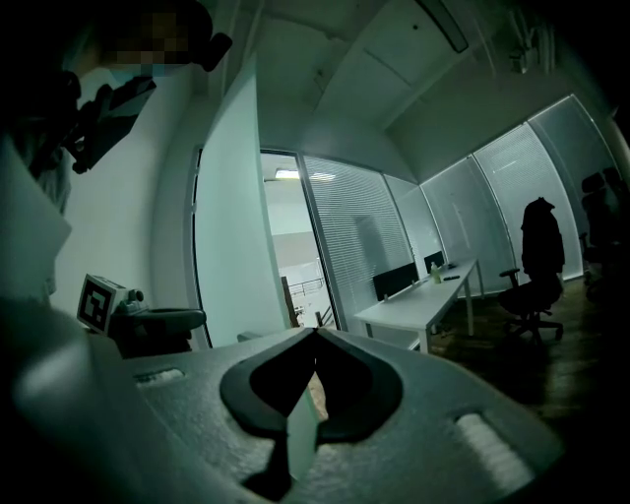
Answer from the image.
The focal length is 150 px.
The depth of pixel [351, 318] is 111 cm.
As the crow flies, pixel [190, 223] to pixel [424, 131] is 367 cm.
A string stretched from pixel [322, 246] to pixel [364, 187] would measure 99 cm.
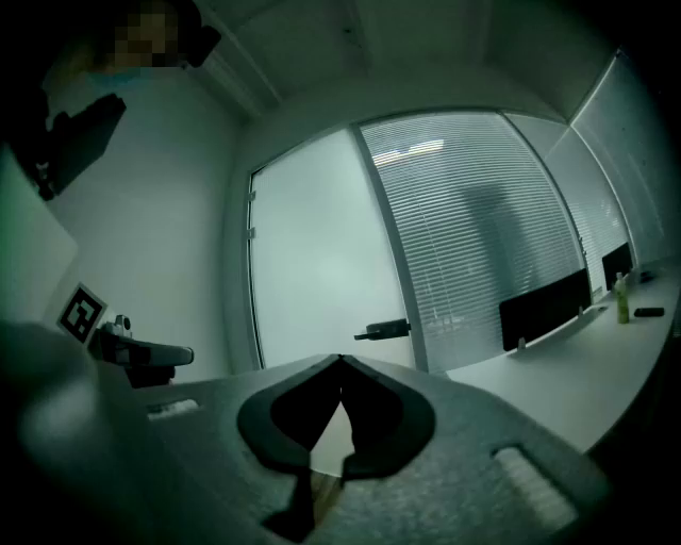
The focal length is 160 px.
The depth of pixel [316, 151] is 97 cm.
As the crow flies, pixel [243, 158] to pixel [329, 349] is 181 cm.
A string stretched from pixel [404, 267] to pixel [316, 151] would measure 99 cm.
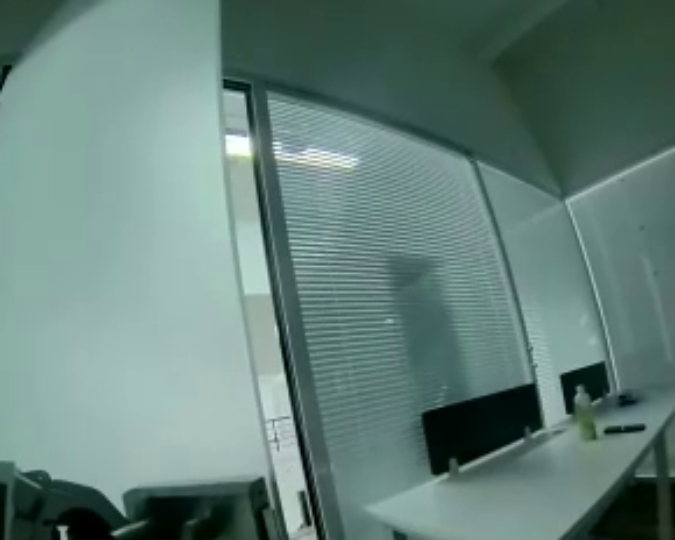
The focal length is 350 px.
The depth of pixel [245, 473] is 79 cm.
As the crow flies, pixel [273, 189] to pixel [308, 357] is 57 cm.
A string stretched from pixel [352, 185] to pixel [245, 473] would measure 110 cm.
